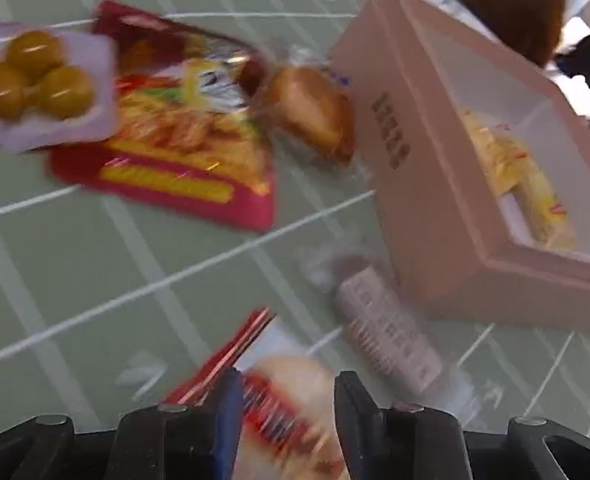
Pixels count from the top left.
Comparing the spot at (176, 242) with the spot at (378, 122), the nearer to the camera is the spot at (176, 242).
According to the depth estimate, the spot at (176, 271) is 206 mm from the camera.
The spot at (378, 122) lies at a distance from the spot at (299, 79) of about 55 mm.
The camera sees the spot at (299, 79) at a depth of 281 mm.
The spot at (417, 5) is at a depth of 336 mm.
